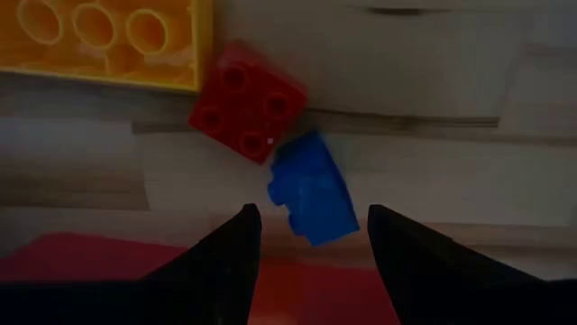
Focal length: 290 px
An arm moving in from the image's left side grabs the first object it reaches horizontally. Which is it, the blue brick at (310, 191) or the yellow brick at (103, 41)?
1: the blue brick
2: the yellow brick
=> 2: the yellow brick
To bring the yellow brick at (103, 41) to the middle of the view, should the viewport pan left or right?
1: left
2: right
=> 1: left
